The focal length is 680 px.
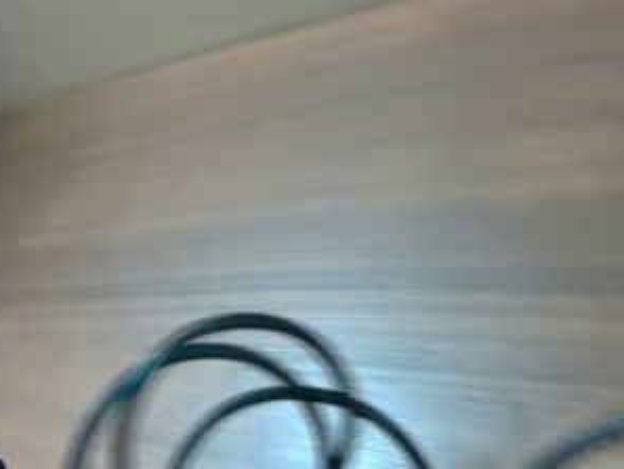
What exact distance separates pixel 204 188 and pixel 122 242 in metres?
0.079

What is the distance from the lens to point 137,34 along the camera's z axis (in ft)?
2.065

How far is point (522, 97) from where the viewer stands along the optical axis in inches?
14.63

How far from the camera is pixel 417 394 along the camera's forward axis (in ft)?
1.003

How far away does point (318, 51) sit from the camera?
0.520 meters

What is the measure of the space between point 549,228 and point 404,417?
111 millimetres

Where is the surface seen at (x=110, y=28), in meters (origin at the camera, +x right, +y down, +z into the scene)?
(-0.183, -0.188, 0.633)

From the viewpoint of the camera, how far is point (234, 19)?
0.570 metres

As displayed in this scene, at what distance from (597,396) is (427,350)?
8.1cm

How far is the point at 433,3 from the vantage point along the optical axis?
469mm

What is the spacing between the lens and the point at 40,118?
2.514 ft

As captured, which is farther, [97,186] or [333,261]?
[97,186]

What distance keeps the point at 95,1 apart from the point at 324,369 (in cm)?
42.7

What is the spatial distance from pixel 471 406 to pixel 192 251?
9.50 inches

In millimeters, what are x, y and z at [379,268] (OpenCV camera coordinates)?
(36, 18, 362)

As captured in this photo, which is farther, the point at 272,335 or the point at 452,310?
the point at 272,335

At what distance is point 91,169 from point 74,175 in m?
0.023

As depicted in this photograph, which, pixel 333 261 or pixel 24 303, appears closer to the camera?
pixel 333 261

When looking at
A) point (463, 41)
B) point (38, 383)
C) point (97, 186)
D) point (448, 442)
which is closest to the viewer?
point (448, 442)

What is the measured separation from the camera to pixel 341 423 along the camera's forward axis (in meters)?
0.320

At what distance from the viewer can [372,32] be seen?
1.612 feet

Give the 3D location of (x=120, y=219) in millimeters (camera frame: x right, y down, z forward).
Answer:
(-150, -11, 546)

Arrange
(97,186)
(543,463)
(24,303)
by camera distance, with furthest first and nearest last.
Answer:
1. (97,186)
2. (24,303)
3. (543,463)
